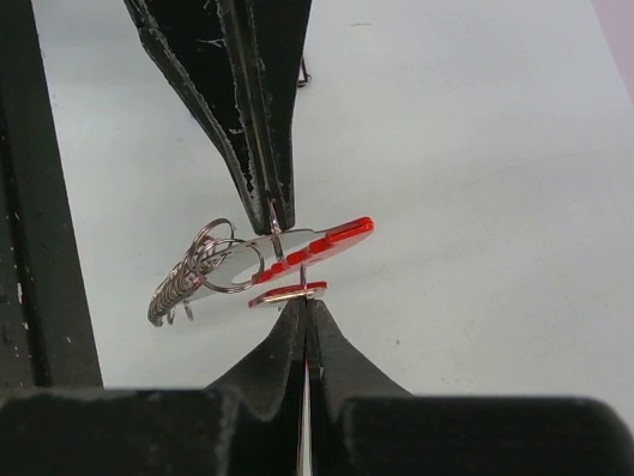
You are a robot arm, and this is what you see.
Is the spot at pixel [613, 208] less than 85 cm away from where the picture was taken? Yes.
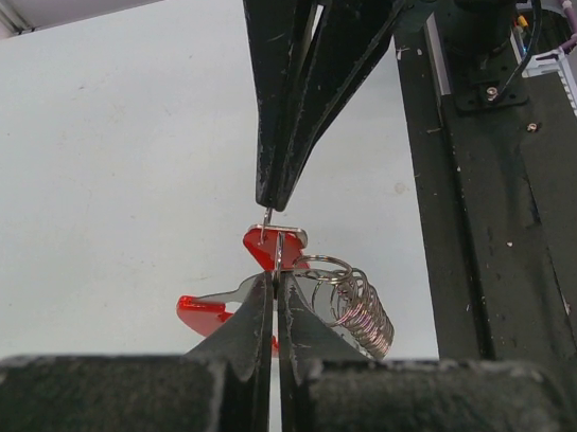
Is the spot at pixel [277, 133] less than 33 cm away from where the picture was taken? Yes.
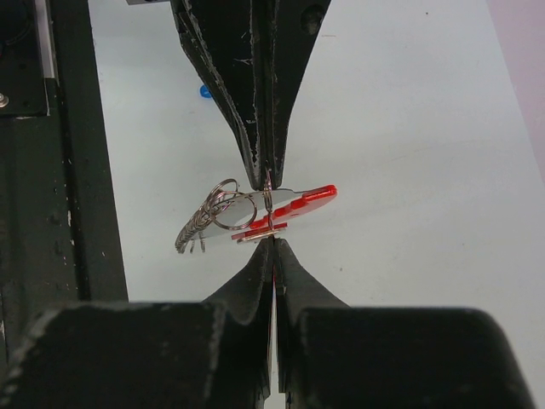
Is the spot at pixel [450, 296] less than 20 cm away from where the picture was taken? No.
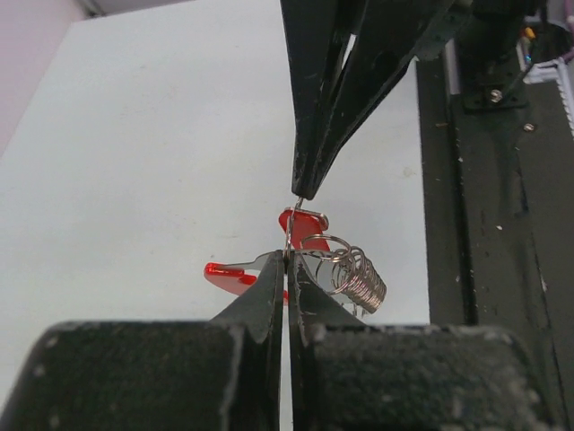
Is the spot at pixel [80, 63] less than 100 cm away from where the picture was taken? Yes.
